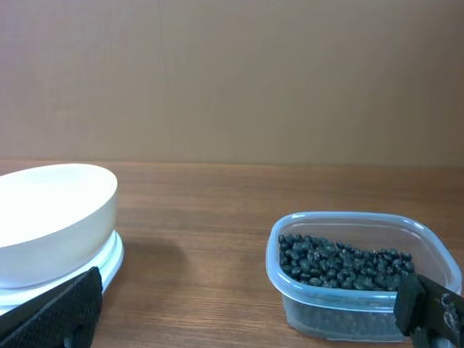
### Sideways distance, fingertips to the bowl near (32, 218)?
Something like 27.1 cm left.

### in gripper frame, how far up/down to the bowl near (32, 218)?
Move 13.6 cm down.

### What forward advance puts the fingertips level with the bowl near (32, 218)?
Estimated 24.6 cm.

